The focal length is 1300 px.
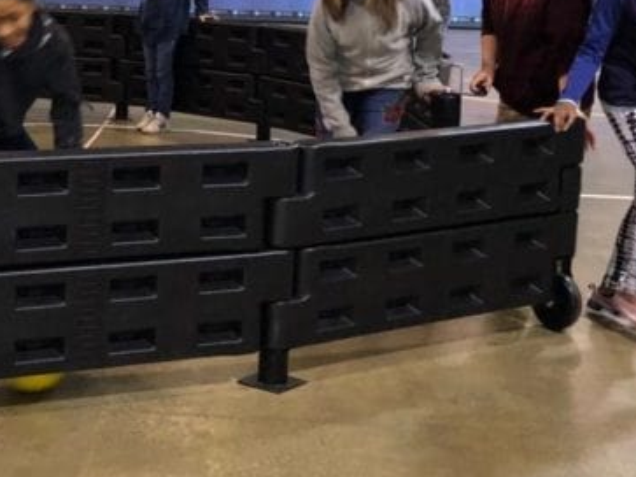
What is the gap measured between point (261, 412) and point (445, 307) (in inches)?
37.2

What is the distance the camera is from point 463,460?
4123 mm

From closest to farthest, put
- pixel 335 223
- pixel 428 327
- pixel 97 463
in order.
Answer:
1. pixel 97 463
2. pixel 335 223
3. pixel 428 327

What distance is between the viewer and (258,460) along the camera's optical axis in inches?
159

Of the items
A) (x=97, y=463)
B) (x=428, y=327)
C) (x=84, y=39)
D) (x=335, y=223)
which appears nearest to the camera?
(x=97, y=463)

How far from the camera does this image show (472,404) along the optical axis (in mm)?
4626

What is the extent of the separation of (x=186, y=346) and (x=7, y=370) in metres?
0.62

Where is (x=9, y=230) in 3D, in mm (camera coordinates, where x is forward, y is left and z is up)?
(4065, 972, 24)

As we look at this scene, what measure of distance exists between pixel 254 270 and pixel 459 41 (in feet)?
49.3

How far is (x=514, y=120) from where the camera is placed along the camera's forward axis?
542 cm

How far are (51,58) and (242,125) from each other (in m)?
6.84

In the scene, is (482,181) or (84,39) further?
(84,39)

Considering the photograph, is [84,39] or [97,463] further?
[84,39]

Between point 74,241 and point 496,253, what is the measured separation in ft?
5.79

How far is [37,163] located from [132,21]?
7008mm

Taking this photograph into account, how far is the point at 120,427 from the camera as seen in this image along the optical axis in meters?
4.23

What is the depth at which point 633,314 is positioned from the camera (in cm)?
551

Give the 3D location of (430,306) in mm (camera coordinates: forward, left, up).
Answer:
(4953, -420, -253)

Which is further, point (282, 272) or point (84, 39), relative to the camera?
point (84, 39)

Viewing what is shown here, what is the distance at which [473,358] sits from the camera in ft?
16.8

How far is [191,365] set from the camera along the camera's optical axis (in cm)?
488

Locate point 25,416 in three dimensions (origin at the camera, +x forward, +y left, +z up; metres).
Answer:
(4.28, 0.97, -0.59)

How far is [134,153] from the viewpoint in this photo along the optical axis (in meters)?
4.26
